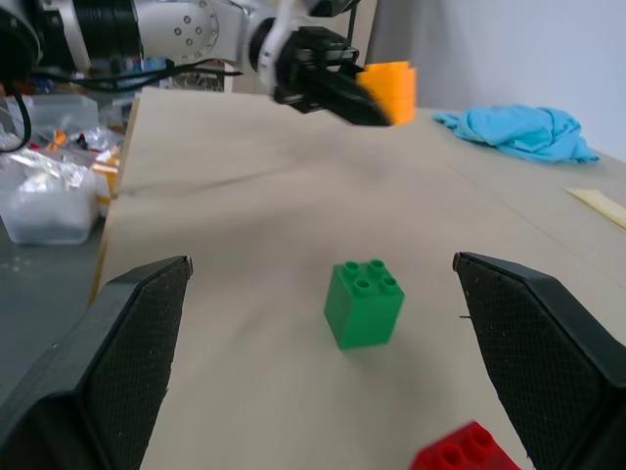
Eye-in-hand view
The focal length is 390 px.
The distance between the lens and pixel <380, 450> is 7 inches.
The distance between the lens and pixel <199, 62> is 13 inches.
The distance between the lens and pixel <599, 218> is 17 inches.
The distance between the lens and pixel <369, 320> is 8 inches.
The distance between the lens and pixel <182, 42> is 12 inches.
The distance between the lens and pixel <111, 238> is 11 inches.
